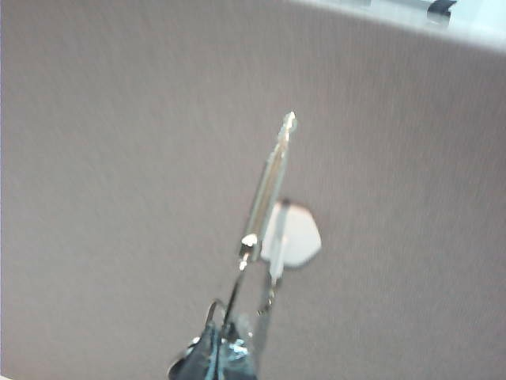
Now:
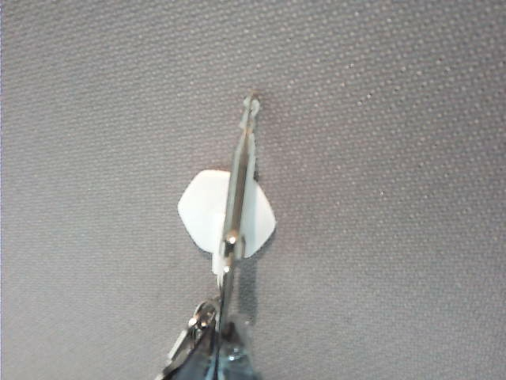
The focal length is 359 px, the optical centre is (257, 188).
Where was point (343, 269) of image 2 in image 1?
[369, 279]
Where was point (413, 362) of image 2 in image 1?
[413, 344]
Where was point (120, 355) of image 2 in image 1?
[183, 328]
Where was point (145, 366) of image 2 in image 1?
hidden
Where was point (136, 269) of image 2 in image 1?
[206, 268]
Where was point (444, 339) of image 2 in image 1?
[438, 330]
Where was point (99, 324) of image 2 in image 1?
[168, 306]
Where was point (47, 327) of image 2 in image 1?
[124, 306]
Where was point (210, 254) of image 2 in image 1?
[267, 261]
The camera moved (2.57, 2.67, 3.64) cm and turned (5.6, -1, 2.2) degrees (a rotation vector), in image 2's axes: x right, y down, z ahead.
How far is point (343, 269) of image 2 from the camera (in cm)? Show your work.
Match in image 1: (369, 279)
Lens distortion: small
Corrected for the turn = (369, 279) rotated by (-5.6, 1, -2.2) degrees = (384, 313)
Disparity in y = 313 − 269 = 44 px
Pixels from centre = 313 − 188 = 125 px
Depth = (focal length × move down − pixels from centre × move ahead) / disparity = (359 × 2.67 − 125 × 3.64) / 44 = (958.53 − 455) / 44 = 503.53 / 44 = 11.4 cm
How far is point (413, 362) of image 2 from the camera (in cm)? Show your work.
Match in image 1: (413, 344)
Lens distortion: small
Corrected for the turn = (413, 344) rotated by (-5.6, 1, -2.2) degrees = (435, 382)
Disparity in x = 435 − 413 = 22 px
Pixels from centre = 435 − 257 = 178 px
Depth = (focal length × move right − pixels from centre × move ahead) / disparity = (359 × 2.57 − 178 × 3.64) / 22 = (922.63 − 647.92) / 22 = 274.71 / 22 = 12.5 cm
